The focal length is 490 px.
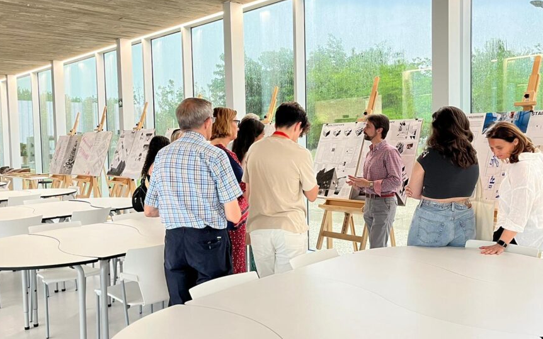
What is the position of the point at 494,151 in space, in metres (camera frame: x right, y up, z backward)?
(1.55, 0.12, -3.48)

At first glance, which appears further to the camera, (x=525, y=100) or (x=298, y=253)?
(x=525, y=100)

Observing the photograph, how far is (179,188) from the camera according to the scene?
9.33ft

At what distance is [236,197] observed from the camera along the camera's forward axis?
2.93 metres

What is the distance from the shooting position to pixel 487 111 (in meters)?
5.27

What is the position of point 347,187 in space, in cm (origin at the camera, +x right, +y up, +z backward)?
(79, -18, -517)

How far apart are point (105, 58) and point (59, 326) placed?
798 centimetres

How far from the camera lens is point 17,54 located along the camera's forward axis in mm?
10787

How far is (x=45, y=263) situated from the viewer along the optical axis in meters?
3.08

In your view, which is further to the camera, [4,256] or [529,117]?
[529,117]

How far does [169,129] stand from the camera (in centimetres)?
831

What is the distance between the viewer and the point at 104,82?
11048mm

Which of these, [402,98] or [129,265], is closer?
[129,265]

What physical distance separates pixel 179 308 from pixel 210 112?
1.20 m

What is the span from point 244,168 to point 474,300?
1786 mm

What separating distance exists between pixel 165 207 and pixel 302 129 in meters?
1.17

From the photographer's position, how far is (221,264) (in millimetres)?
2947

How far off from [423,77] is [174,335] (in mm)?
4751

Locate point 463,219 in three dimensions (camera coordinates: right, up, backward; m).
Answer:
(1.28, -0.34, -3.32)

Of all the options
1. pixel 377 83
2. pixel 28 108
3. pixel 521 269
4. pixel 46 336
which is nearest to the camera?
pixel 521 269

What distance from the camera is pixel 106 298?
3.41 m

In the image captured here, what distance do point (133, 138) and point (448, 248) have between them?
21.3ft

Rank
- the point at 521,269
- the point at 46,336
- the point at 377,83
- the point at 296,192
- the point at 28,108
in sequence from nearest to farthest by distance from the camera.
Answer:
the point at 521,269 < the point at 296,192 < the point at 46,336 < the point at 377,83 < the point at 28,108
